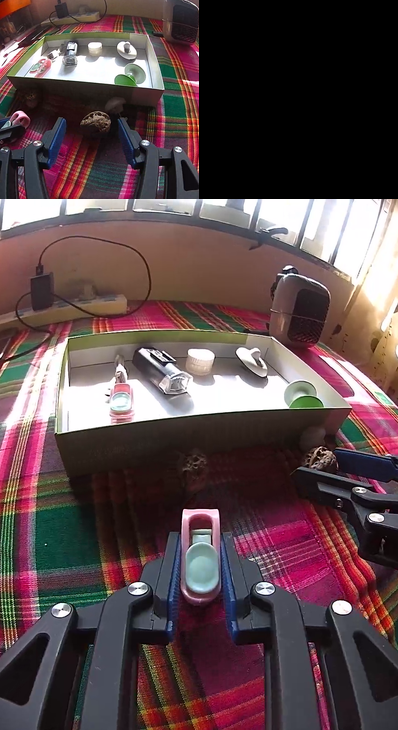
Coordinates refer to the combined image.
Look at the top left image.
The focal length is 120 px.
Q: narrower than 0.01 meters, the brown walnut-like shell at (x=96, y=122)?
A: No.
Q: Give me the range from the camera to the brown walnut-like shell at (x=96, y=122). Measure in metres.
A: 0.110 meters.
